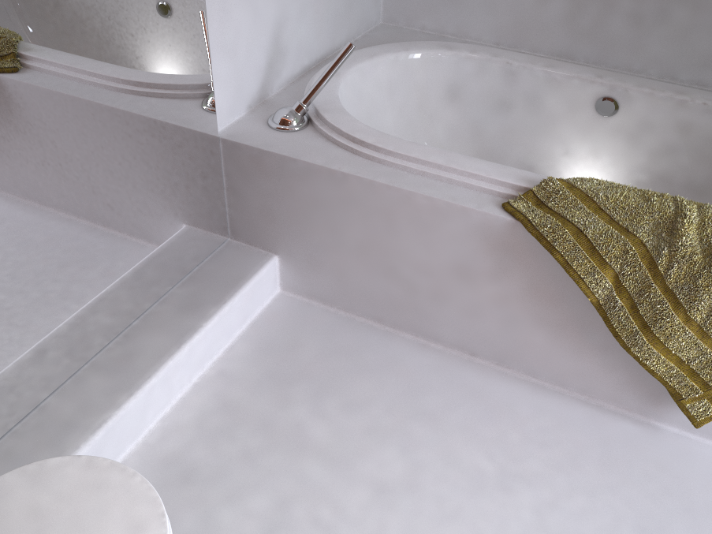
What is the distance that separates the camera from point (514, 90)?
2291 mm

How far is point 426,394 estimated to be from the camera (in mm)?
1745

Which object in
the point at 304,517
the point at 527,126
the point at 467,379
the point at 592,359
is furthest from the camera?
the point at 527,126

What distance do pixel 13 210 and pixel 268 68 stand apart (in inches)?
35.8

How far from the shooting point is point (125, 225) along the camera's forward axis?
5.23 feet

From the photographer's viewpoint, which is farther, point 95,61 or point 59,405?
point 59,405

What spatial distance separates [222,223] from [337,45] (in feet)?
2.54

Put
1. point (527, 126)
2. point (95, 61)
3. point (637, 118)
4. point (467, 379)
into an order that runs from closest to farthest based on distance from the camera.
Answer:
point (95, 61) < point (467, 379) < point (637, 118) < point (527, 126)

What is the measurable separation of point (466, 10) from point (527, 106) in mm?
421

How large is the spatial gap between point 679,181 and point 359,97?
1.05 metres

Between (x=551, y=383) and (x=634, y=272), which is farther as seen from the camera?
(x=551, y=383)

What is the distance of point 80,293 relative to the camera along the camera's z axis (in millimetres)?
1526

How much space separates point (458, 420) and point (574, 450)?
28 centimetres

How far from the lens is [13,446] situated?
143 centimetres

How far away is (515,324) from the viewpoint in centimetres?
173

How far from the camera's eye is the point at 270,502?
1490 millimetres

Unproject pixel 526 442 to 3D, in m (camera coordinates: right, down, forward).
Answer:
(0.40, 0.41, 1.63)

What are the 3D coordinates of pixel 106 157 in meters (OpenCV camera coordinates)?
(-0.52, -0.23, 1.47)

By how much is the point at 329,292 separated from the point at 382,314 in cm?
16

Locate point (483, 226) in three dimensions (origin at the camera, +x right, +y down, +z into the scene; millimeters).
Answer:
(296, -93, 1614)

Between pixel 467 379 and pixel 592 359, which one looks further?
pixel 467 379

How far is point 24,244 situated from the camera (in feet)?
4.42

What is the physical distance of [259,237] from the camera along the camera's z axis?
1.97 m
